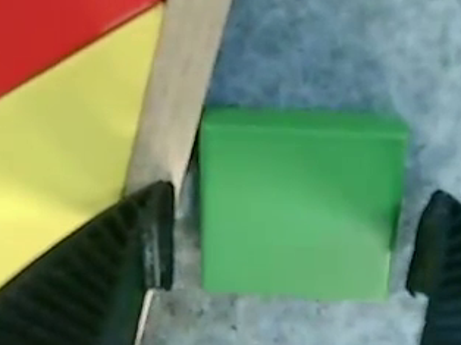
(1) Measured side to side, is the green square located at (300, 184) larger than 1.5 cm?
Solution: yes
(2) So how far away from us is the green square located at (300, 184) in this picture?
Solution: around 11.5 cm
